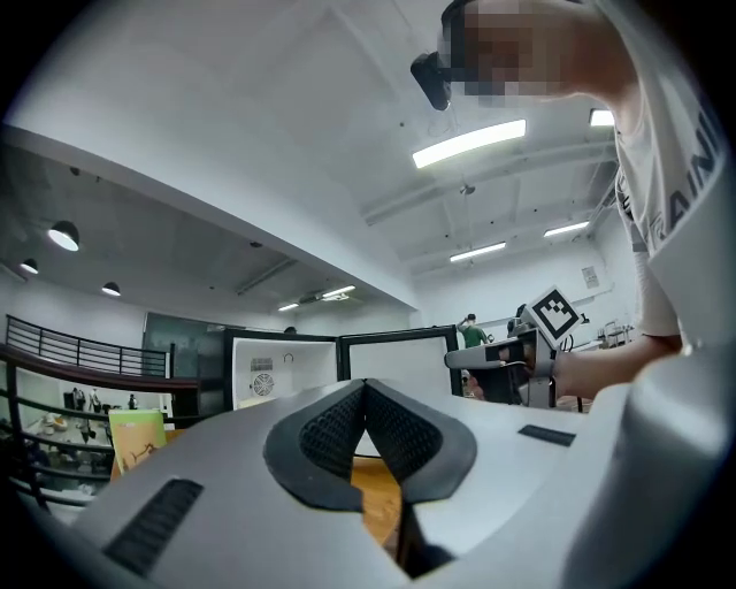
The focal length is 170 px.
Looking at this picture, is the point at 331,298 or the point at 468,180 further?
the point at 331,298

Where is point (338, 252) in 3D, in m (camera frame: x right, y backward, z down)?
(-0.325, -2.269, -0.543)

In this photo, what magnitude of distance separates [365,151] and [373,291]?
2.297m

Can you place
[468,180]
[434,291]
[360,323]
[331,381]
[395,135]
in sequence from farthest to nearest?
1. [360,323]
2. [434,291]
3. [468,180]
4. [395,135]
5. [331,381]

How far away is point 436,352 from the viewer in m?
0.524

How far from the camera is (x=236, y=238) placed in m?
2.591

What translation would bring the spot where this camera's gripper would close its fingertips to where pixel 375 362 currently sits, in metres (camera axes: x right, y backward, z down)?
(0.035, -0.467, 0.190)

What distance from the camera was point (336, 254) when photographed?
2213mm

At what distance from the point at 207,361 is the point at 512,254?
6.079m

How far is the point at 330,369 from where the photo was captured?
2.033 feet

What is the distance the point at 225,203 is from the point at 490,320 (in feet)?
18.124

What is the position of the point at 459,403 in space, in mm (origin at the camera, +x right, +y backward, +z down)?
(45, -67, 52)

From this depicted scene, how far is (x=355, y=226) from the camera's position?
2.887 m

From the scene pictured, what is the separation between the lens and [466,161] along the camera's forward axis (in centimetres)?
210.7

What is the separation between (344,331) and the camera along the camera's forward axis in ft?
18.227

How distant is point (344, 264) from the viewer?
231.7 centimetres

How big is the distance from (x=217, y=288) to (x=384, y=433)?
18.822 ft

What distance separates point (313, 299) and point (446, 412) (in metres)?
5.778

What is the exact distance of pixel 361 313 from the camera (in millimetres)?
5565

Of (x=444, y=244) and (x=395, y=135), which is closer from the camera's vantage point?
(x=395, y=135)

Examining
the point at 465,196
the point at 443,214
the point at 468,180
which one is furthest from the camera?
the point at 443,214

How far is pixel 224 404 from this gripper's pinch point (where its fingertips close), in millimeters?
393

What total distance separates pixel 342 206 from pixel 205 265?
330.5cm

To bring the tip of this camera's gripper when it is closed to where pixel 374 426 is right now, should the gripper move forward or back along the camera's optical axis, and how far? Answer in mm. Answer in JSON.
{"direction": "back", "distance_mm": 19}

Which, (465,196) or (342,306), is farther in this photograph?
(342,306)

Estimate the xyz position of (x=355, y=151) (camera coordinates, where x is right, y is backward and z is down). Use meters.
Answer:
(-0.101, -2.095, -2.049)

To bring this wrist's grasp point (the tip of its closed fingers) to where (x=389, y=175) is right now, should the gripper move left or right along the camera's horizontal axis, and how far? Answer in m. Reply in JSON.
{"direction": "right", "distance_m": 0.417}
